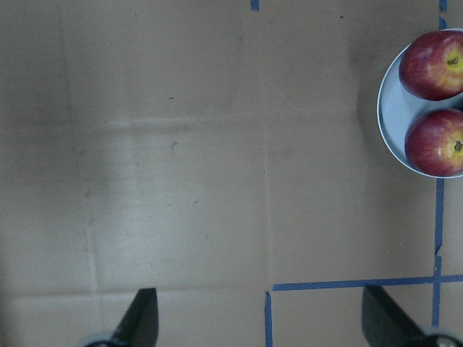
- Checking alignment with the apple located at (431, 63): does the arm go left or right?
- Right.
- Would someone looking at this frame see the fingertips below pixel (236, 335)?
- No.
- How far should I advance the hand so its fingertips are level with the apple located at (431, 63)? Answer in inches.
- 8.7 in.
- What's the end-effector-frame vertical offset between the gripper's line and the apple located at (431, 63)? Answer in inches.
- Up: 6.2 in.
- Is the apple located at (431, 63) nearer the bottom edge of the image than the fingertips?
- No.
